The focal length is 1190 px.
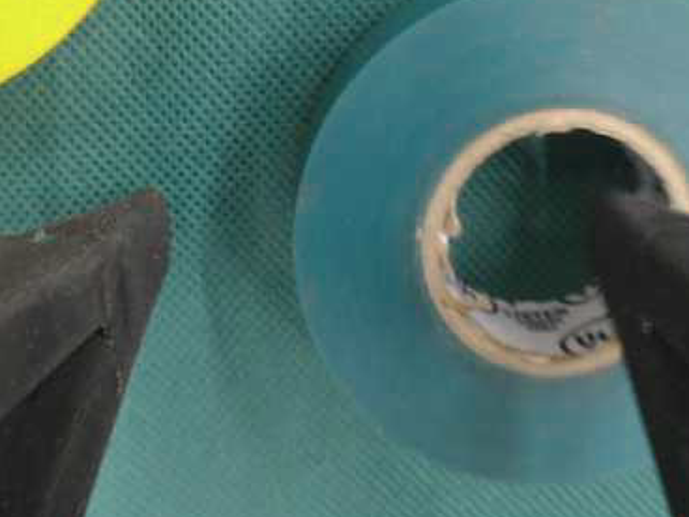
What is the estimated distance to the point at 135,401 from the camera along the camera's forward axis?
0.18m

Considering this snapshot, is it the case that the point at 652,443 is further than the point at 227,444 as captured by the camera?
No

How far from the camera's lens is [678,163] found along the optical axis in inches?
6.31

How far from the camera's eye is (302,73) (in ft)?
0.56

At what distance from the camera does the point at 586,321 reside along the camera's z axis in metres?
0.17

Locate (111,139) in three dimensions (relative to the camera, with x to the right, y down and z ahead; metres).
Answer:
(-0.033, -0.017, 0.171)

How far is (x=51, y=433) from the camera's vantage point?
0.450 feet

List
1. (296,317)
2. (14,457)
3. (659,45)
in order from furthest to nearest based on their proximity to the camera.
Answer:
1. (296,317)
2. (659,45)
3. (14,457)

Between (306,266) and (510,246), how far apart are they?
35 millimetres

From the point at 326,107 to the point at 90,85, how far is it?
35mm

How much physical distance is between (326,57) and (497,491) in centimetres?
7.5

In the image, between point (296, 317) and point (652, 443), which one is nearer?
point (652, 443)

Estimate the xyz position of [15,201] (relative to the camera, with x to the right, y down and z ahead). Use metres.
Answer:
(-0.047, -0.008, 0.173)

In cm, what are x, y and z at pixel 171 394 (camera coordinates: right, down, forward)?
(-2.6, 2.1, 18.3)

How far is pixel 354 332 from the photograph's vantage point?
0.16 metres

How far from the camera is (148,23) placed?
16.6cm

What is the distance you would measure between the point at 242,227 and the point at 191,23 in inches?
1.22

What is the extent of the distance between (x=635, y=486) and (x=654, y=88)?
0.226 ft

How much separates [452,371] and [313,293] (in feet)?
0.07

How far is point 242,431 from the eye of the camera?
0.610ft

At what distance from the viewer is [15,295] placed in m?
0.12

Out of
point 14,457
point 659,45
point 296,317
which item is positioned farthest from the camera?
point 296,317
